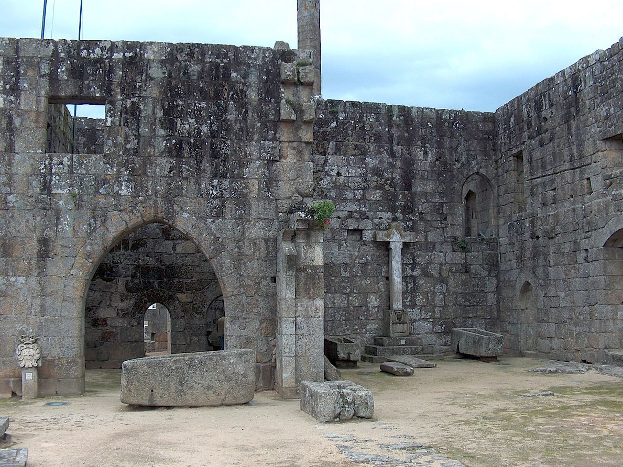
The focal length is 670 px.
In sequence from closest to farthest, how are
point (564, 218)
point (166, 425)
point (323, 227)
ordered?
point (166, 425), point (323, 227), point (564, 218)

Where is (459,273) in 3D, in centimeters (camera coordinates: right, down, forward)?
(336, 90, 1530)

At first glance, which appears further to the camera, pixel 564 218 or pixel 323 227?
pixel 564 218

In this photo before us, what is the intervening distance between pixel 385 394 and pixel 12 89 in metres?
6.92

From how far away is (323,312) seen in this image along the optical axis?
9245 mm

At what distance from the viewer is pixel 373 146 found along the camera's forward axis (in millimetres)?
14993

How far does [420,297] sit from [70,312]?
8.06m

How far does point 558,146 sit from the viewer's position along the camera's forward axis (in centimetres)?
1323

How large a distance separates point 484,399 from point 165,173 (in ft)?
17.9

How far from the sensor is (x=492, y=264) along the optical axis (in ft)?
50.8

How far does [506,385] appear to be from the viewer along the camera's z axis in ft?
33.8

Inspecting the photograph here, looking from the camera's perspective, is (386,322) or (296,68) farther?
(386,322)

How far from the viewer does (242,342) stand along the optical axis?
9.75 meters

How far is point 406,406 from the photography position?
8.57 meters

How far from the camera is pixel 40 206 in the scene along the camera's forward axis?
952cm

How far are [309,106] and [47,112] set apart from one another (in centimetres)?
385

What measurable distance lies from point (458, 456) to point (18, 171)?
718 centimetres

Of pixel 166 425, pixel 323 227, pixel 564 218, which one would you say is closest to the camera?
pixel 166 425

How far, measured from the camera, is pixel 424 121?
1535 cm

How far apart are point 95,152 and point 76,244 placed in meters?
5.07

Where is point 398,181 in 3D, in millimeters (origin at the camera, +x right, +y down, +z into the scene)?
(1947, -1168, 15058)

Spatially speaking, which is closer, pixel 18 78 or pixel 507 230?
pixel 18 78

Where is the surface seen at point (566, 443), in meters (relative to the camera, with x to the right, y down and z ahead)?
(2.31, 1.90, 6.13)
